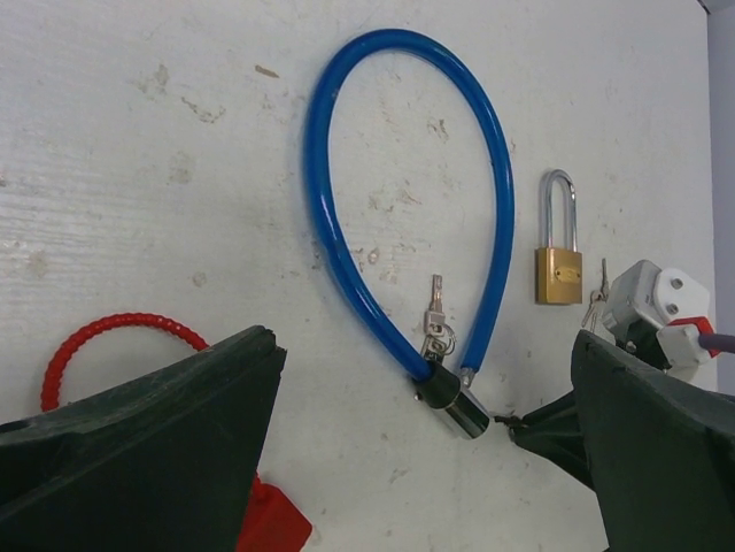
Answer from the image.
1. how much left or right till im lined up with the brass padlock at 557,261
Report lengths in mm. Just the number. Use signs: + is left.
-101
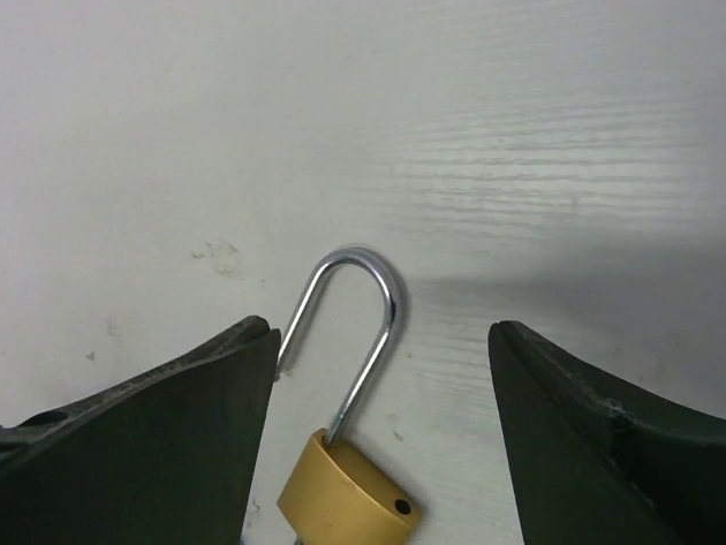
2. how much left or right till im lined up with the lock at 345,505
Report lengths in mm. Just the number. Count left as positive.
16
